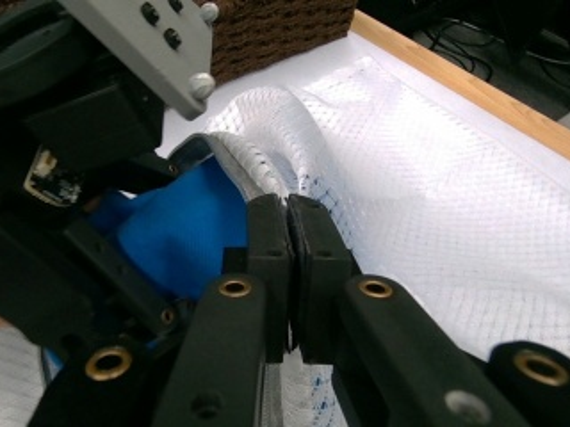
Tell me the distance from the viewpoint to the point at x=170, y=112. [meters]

0.302 m

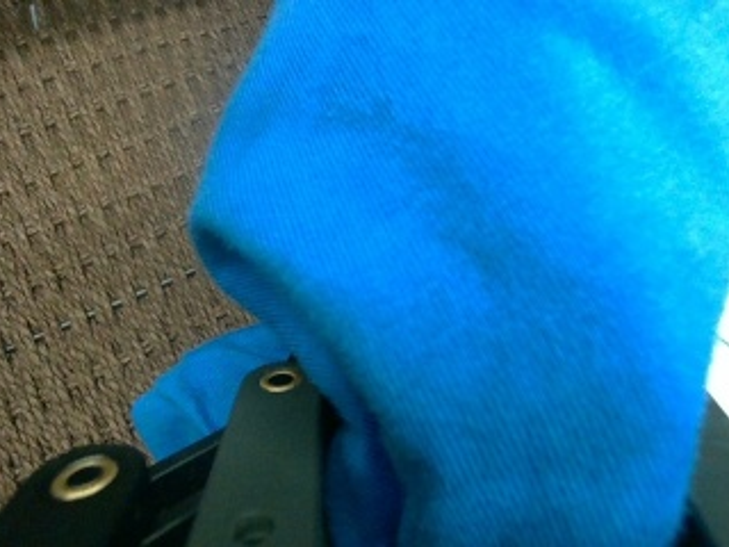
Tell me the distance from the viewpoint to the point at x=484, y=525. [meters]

0.060 m

